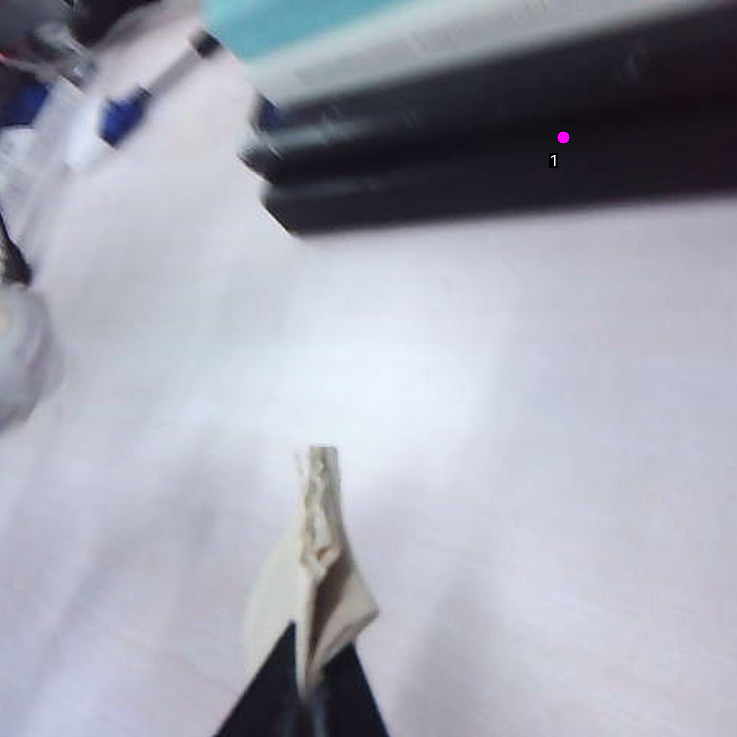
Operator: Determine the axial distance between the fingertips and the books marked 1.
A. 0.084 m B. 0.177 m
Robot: B. 0.177 m
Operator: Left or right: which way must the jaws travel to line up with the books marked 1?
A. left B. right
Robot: B. right
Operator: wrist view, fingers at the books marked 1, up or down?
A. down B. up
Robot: B. up
